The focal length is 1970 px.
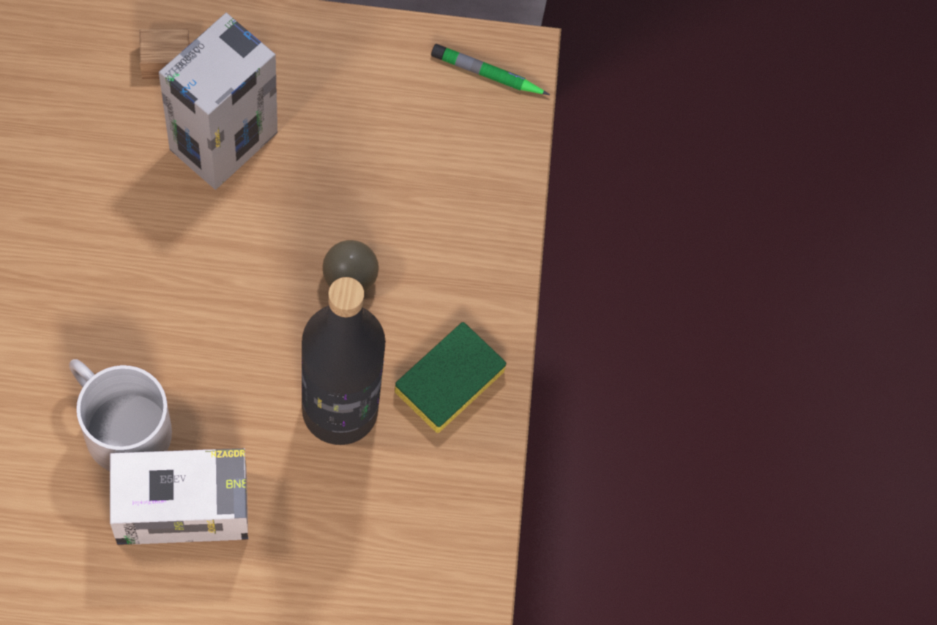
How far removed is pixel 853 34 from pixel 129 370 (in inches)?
61.69

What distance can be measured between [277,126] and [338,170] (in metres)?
0.078

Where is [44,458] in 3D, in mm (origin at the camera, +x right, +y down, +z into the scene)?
(-412, 142, 1918)

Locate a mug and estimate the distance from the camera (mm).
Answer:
(121, 411), 1938 mm

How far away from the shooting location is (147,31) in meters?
2.060

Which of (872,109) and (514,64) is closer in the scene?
(514,64)

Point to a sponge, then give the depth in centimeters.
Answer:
(450, 377), 195.6 centimeters

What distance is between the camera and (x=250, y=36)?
1.917 m

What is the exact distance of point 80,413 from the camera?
1856 millimetres

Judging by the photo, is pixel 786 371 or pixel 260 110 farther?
pixel 786 371

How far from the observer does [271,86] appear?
196.3 cm

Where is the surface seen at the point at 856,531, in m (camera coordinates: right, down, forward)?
(0.541, 0.306, 2.753)

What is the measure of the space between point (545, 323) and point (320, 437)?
93.5 centimetres

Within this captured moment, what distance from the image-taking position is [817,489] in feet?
9.091

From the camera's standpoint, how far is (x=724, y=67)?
3.013 metres

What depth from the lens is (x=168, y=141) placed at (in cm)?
203.2

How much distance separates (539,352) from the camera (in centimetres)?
281.6

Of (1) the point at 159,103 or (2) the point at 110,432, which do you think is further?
(1) the point at 159,103

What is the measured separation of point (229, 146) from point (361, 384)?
1.089ft
